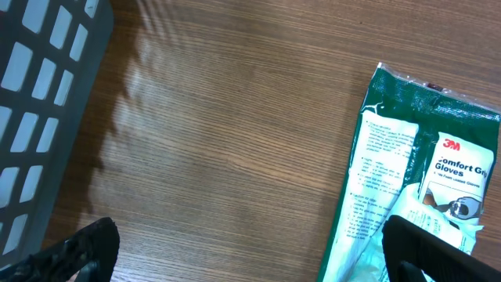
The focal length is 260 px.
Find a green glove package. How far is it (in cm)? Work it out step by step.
Location: (423, 188)
Opposite edges: (346, 171), (481, 205)
Span in pixels = √((481 - 346)² + (205 - 171)²) = 139 px
Physical span ≈ 12.8 cm
Depth = focal length × physical span / span in pixels = 260 × 12.8 / 139 = 23.9 cm
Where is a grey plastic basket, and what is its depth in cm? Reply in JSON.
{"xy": [39, 94], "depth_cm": 16.5}
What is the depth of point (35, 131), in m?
0.170
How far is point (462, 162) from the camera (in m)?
0.230
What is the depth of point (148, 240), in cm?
23.2
